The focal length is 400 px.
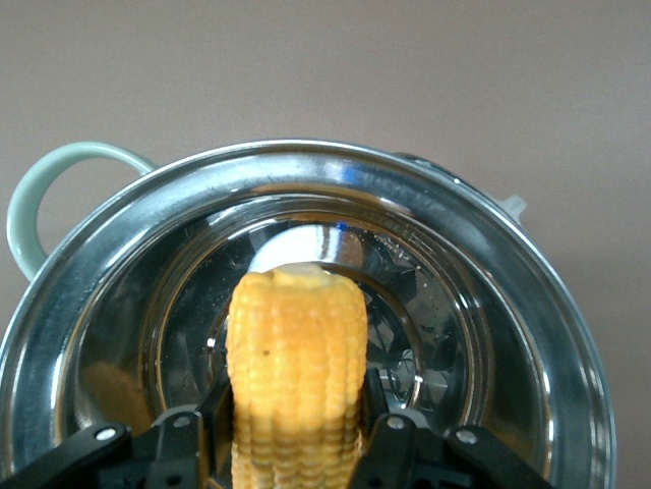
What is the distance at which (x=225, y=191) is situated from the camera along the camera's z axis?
6.07 inches

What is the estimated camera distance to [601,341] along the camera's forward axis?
0.897ft

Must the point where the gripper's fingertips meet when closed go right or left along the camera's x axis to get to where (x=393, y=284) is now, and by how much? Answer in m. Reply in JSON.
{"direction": "right", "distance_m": 0.047}

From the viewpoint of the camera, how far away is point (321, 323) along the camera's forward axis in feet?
0.436

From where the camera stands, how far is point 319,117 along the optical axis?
27.8cm

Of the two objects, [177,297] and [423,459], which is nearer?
[423,459]

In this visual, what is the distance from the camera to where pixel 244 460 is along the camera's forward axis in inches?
5.41

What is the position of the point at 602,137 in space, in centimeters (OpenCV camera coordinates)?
(18.8, -7.5, 26.7)

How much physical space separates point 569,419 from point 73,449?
0.166m

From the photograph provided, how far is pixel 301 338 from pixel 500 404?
0.117 meters

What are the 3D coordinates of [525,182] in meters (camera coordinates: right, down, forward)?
(0.137, -0.044, 0.271)

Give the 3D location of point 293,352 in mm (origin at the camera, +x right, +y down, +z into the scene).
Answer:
(-12, 36, 131)

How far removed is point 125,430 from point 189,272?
10.2cm

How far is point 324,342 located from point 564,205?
223 millimetres

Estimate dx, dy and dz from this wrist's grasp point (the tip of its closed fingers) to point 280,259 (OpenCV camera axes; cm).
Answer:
(-1.5, -5.3, 4.6)

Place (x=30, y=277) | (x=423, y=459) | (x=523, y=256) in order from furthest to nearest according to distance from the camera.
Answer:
(x=30, y=277), (x=523, y=256), (x=423, y=459)

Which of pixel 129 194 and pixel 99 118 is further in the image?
pixel 99 118

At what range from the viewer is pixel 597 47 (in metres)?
0.264

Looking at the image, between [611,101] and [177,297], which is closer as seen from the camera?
[177,297]

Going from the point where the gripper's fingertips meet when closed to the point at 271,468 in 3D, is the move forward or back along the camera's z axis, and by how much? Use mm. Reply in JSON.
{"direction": "back", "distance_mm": 28}

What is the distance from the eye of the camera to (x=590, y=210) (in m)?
0.270

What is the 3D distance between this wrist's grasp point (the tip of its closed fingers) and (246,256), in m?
0.078

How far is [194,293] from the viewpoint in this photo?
0.212 metres

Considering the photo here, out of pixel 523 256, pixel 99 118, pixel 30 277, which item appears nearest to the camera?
pixel 523 256

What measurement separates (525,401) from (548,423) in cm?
1.4

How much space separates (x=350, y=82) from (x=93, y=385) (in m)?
0.238

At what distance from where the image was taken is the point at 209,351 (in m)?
0.222
